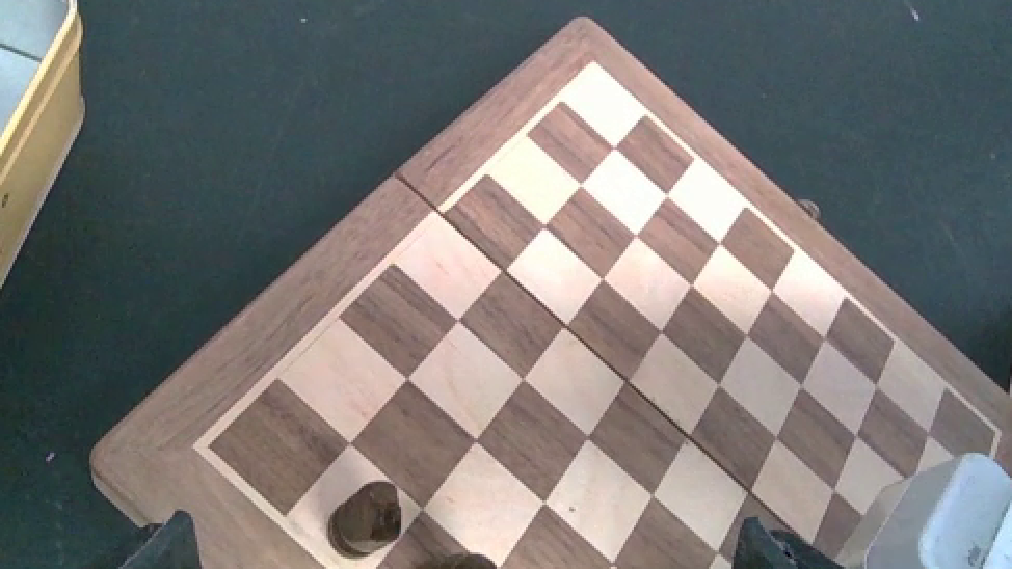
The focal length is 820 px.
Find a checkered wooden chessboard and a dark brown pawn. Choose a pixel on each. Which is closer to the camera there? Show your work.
Checkered wooden chessboard: at (593, 366), depth ≈ 29.9 cm
Dark brown pawn: at (366, 522), depth ≈ 21.3 cm
Depths: 21.3 < 29.9
Closer: dark brown pawn
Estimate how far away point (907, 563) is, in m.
0.143
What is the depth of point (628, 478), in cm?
28.5
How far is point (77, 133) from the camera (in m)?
0.290
